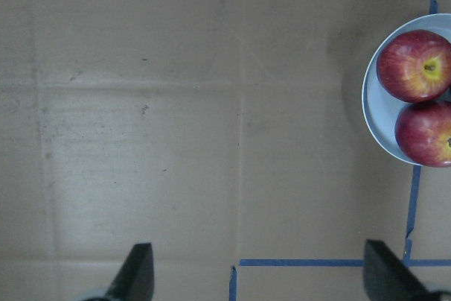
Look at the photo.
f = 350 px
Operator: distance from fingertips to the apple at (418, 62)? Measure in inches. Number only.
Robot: 11.7
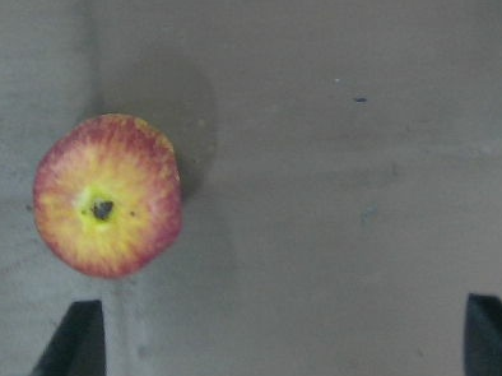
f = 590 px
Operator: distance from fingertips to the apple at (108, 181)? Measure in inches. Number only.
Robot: 4.2
